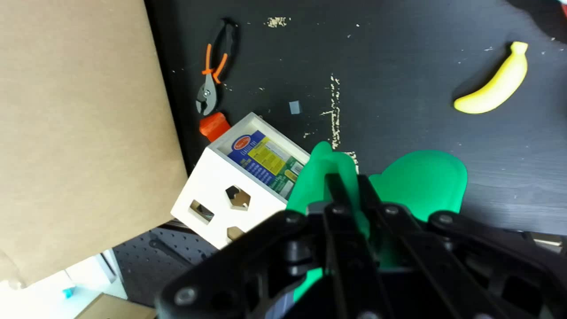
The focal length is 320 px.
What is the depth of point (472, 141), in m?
0.45
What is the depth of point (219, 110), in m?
0.55
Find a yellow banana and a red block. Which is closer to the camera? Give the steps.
Yellow banana: at (496, 86), depth ~ 38.7 cm
Red block: at (215, 126), depth ~ 54.4 cm
Depths: 38.7 < 54.4
Closer: yellow banana
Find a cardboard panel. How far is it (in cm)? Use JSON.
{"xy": [89, 111], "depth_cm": 43.9}
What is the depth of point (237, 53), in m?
0.49
